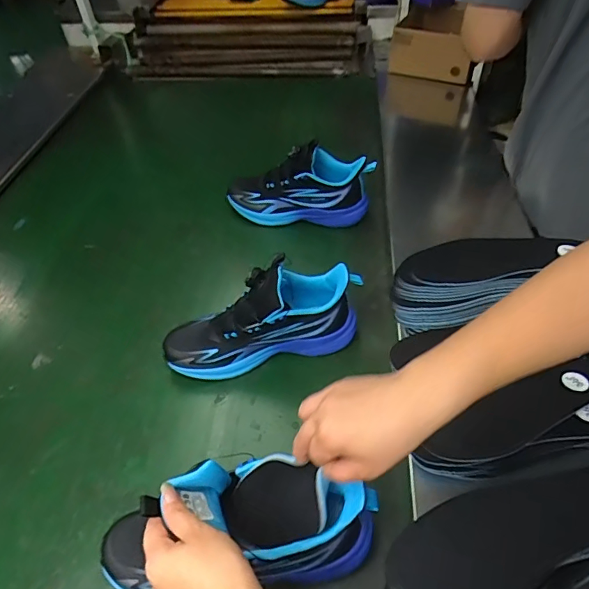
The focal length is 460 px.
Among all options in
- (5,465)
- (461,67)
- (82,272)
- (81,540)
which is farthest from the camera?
(461,67)

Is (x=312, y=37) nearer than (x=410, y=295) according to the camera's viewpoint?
No

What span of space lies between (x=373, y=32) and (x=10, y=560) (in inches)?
53.39

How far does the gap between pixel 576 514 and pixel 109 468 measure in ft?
1.592

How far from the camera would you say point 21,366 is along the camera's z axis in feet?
2.160

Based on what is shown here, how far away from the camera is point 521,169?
769 millimetres

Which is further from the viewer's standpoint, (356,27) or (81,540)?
(356,27)

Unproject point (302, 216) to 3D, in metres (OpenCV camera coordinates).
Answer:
(0.016, -0.139, 0.817)

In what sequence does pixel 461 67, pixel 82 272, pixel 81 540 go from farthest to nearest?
pixel 461 67 > pixel 82 272 > pixel 81 540

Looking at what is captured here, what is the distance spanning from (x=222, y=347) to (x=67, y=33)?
1330 mm

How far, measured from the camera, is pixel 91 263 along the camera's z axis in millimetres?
827

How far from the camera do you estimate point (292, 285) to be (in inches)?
24.88

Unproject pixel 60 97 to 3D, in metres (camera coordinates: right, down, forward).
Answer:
(-0.628, -0.530, 1.256)

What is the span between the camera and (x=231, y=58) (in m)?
1.322

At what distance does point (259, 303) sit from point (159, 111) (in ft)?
3.409

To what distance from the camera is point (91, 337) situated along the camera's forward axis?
2.270 feet

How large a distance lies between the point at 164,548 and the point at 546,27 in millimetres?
850

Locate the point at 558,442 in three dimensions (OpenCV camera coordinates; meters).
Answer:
(0.281, 0.157, 0.482)

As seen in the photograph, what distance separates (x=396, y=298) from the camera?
567mm

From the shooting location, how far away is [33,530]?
508 millimetres

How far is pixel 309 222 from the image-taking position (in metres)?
0.827

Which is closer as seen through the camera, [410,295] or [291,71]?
[410,295]

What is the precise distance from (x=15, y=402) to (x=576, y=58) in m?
0.900
